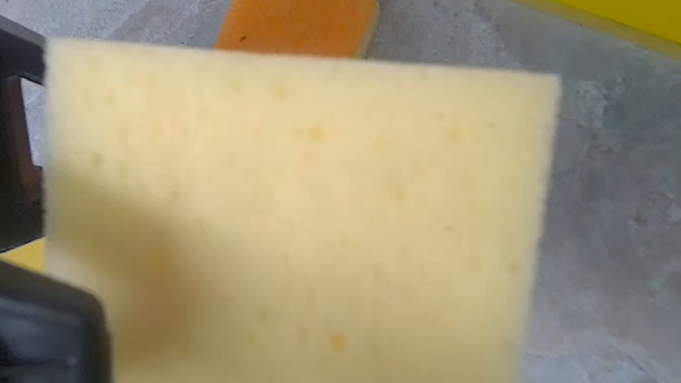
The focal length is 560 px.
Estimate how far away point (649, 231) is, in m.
0.221
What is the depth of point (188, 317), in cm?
7.9
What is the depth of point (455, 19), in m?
0.268
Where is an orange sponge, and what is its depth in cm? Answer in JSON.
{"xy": [300, 15], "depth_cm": 27.1}
